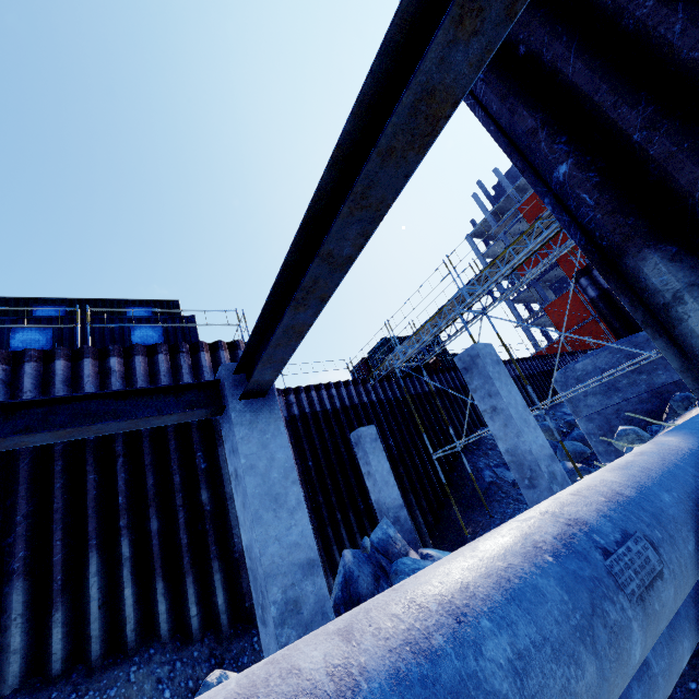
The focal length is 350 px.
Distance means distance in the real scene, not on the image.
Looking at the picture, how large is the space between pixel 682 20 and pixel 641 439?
8.04 metres

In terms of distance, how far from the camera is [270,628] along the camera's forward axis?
3391 mm

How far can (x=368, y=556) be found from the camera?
6.82 m

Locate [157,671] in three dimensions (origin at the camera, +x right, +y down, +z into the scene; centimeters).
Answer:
(-316, 530, 576)

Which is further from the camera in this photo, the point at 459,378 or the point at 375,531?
the point at 459,378

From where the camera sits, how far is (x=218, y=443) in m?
8.39

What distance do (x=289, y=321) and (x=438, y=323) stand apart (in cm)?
1062

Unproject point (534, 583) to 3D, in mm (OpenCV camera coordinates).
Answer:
(699, 884, 1319)

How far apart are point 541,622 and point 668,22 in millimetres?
3985

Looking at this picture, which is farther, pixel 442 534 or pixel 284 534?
pixel 442 534

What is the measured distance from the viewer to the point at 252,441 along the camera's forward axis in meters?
4.09

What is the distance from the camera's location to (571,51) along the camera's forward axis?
3.12 metres

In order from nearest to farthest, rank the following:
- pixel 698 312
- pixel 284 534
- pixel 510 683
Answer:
pixel 510 683 < pixel 698 312 < pixel 284 534

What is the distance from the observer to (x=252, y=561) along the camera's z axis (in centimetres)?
375

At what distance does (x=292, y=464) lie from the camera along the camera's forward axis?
4164 millimetres

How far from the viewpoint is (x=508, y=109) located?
142 inches

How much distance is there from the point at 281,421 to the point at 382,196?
308 cm

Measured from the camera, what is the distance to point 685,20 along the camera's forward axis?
2.50m

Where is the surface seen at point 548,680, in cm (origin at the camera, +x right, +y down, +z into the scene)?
(62, 103, 109)

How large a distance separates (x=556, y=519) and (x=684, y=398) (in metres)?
9.30

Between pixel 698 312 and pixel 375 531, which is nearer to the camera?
pixel 698 312

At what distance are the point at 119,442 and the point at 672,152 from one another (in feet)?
31.0

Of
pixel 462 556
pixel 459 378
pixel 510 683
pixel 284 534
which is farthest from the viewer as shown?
pixel 459 378
